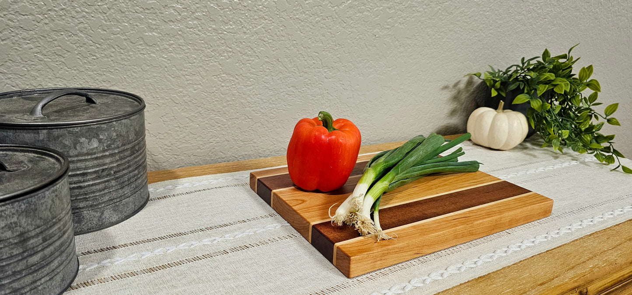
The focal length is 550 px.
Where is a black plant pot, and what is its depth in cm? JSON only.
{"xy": [514, 106], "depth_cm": 93.3}
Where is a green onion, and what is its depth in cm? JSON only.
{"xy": [411, 174], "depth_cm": 66.5}
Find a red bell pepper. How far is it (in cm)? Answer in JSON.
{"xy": [323, 152], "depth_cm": 62.3}
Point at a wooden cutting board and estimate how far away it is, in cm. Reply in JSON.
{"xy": [402, 215], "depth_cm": 60.5}
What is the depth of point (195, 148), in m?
0.771
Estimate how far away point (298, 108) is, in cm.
82.3
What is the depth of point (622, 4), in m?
1.094
